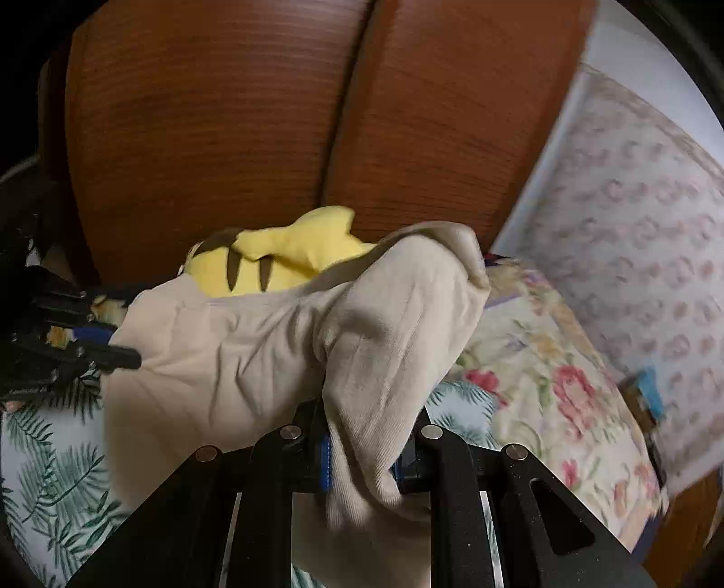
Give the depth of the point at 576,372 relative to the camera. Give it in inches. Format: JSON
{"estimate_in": 31}
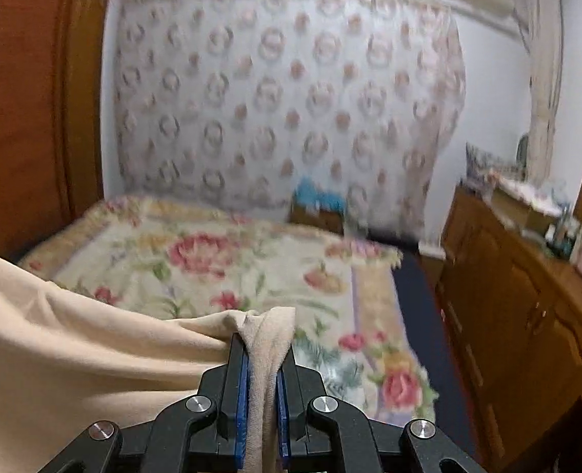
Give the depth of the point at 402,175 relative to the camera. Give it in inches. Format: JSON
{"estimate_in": 76}
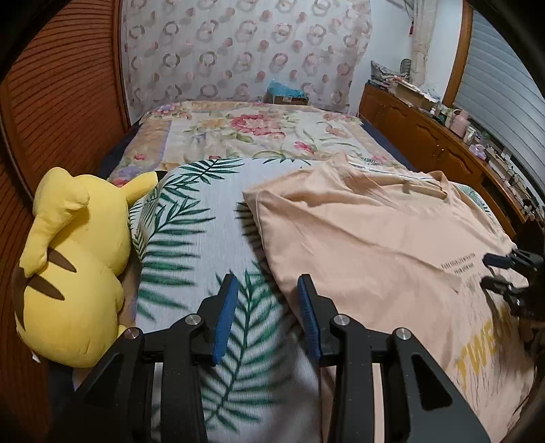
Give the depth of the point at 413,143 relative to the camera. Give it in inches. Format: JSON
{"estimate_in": 52}
